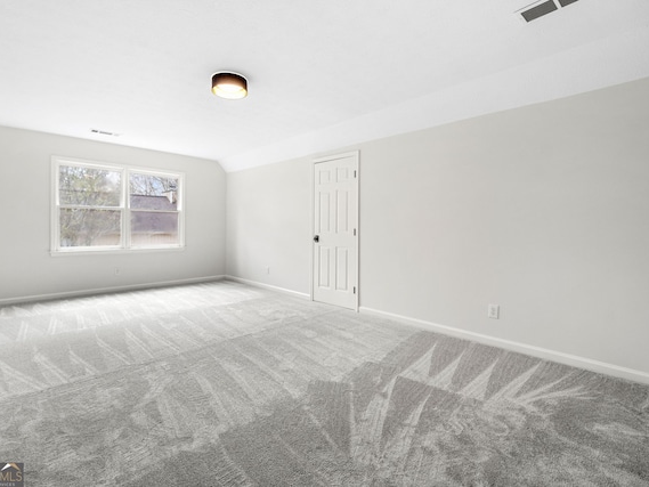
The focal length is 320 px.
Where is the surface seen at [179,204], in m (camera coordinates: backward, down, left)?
(-6.30, -0.78, 2.92)

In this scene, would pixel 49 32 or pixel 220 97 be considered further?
pixel 220 97

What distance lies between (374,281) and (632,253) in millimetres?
2445

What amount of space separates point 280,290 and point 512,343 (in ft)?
11.9

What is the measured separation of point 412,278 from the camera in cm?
382

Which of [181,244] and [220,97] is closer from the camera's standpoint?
[220,97]

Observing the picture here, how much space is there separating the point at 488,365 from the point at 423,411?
3.42ft

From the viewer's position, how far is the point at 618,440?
1.81m

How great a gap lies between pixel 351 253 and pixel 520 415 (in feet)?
9.01

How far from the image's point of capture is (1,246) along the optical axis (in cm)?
443

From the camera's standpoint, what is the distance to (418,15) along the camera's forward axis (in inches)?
85.4

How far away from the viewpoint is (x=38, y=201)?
15.5 feet

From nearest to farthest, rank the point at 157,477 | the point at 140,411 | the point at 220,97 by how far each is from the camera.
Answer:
the point at 157,477, the point at 140,411, the point at 220,97

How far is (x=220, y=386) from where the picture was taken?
7.61ft

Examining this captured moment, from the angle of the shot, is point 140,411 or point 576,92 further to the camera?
point 576,92

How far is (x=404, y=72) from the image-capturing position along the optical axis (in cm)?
292

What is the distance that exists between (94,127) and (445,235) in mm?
4976

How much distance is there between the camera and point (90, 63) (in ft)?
8.88

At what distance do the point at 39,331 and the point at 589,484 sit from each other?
4.73 metres

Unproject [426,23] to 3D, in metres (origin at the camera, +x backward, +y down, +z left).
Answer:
(-2.25, -1.54, -0.71)

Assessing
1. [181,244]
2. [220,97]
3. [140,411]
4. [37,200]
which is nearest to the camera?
[140,411]

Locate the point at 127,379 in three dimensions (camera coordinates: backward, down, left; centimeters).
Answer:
(-238, 103, 151)

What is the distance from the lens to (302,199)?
205 inches
